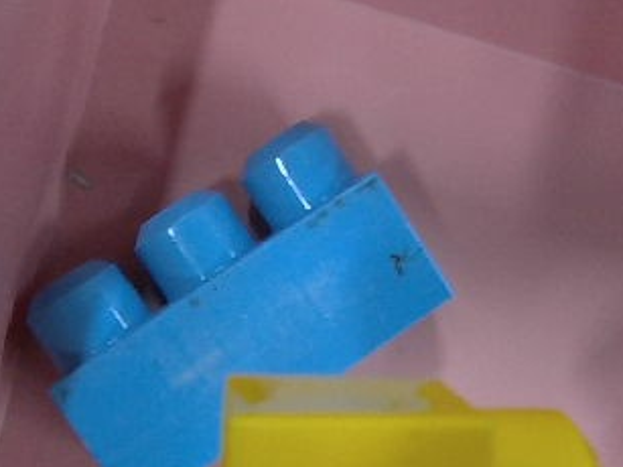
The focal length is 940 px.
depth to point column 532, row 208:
28.1 centimeters
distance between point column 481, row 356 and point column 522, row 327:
1.5 centimeters
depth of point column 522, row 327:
28.2 centimeters
